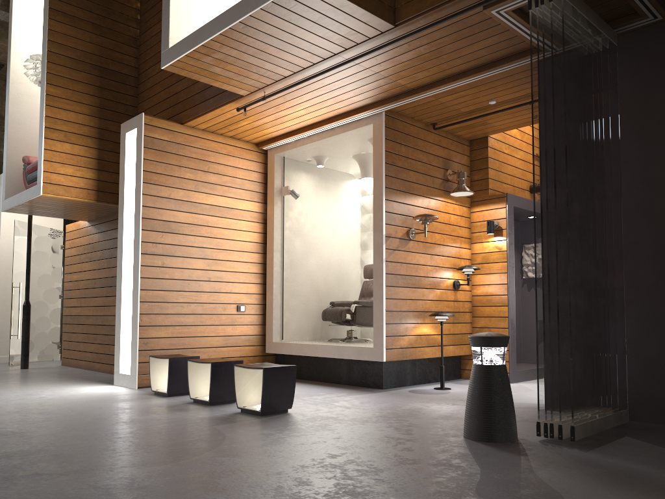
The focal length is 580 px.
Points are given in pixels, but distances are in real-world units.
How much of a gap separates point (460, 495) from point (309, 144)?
17.4ft

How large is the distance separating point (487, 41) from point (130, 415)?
4217 mm

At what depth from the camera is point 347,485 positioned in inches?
108

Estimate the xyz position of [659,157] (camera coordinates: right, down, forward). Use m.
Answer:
(2.50, -0.92, 4.39)

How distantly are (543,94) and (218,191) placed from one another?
170 inches

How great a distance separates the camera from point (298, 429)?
4.09 meters

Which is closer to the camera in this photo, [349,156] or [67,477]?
[67,477]

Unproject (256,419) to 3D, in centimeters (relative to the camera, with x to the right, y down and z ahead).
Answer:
(-59, 110, 447)

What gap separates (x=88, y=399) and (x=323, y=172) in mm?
4360

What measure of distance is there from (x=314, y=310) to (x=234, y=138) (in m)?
2.52

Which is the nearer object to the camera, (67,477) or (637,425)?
(67,477)

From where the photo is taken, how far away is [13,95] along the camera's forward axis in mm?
7977

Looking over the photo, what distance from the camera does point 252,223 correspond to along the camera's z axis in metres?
7.48

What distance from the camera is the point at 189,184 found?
6.86m

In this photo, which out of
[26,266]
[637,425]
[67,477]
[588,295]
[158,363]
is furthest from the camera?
[26,266]

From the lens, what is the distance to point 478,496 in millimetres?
2577

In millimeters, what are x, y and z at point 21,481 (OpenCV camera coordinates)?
(-1504, 983, 2779)

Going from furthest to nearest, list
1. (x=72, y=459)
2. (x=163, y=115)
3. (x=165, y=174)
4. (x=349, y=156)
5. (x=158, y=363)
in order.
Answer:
(x=349, y=156) > (x=163, y=115) > (x=165, y=174) > (x=158, y=363) > (x=72, y=459)

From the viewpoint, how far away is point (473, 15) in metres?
4.34

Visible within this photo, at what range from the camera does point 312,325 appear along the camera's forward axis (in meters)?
7.90

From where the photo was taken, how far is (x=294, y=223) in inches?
305

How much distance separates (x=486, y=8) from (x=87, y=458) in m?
3.95

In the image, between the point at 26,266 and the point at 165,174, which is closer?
the point at 165,174
